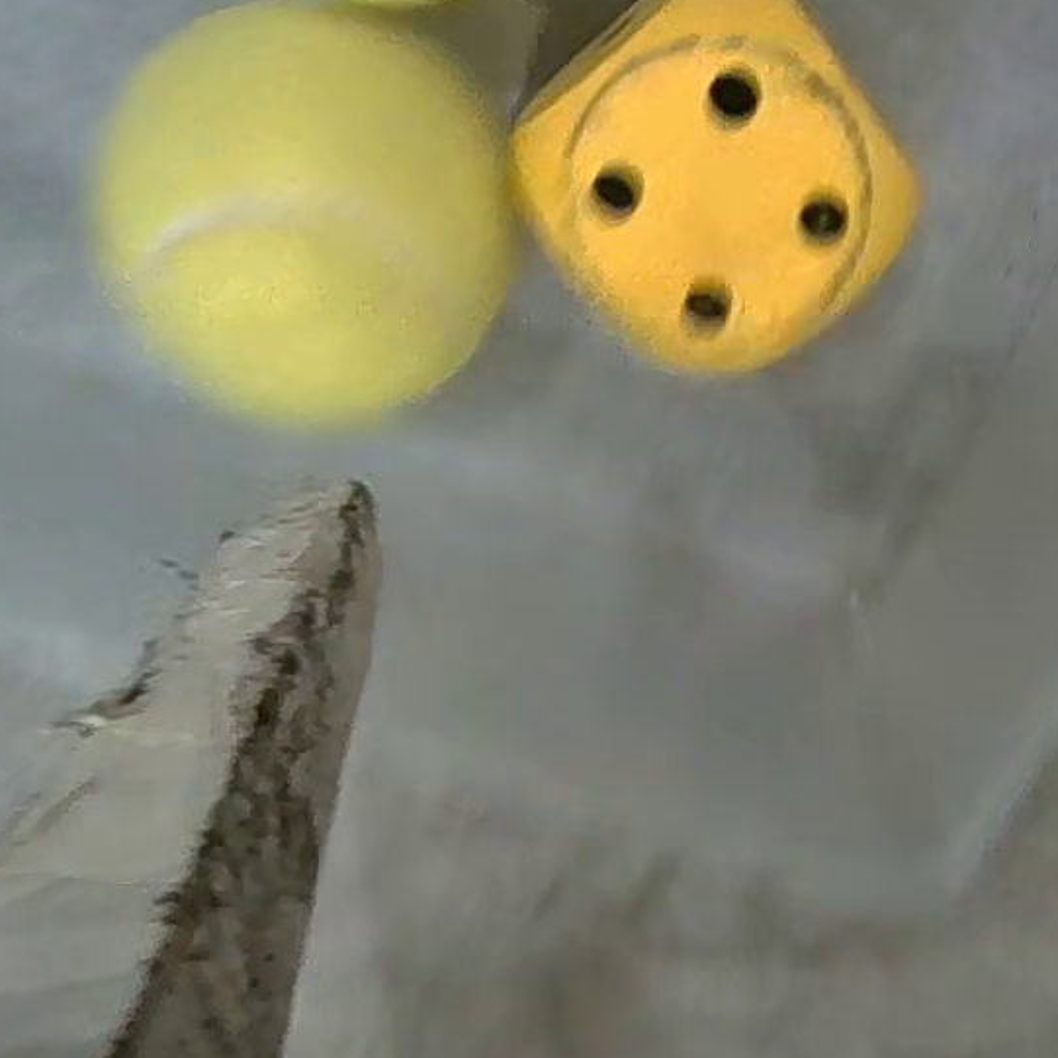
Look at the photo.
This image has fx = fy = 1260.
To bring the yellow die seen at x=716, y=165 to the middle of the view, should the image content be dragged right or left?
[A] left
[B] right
[A] left
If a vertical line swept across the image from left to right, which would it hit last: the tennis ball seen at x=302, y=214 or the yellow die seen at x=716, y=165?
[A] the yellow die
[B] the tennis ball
[A] the yellow die
